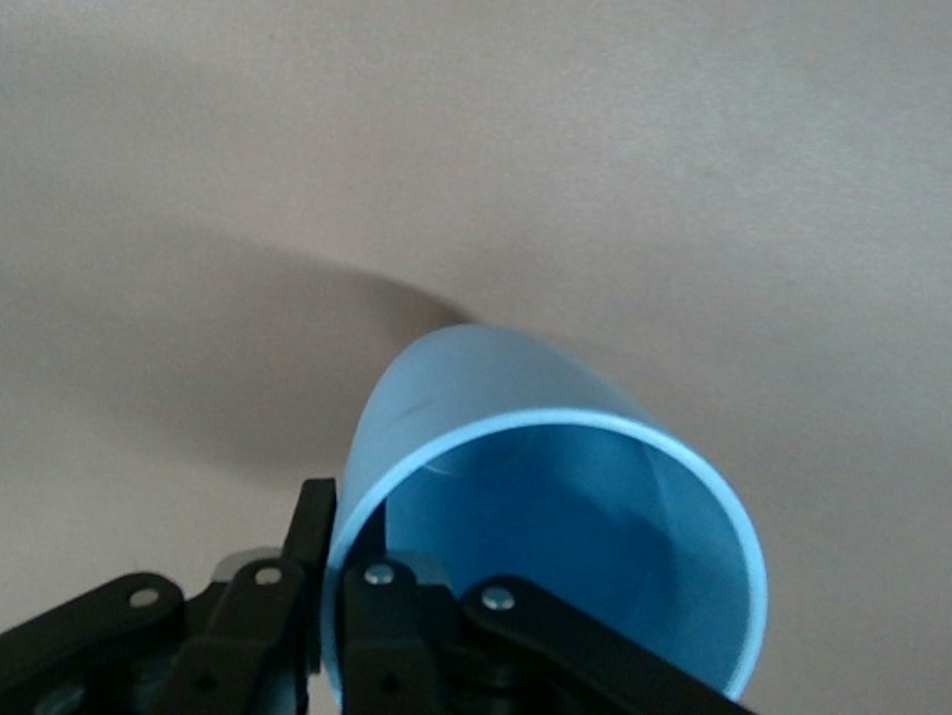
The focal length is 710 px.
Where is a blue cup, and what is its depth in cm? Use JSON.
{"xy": [504, 462], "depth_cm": 22.4}
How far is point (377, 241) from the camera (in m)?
0.22
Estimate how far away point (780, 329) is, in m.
0.23
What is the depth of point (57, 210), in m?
0.22
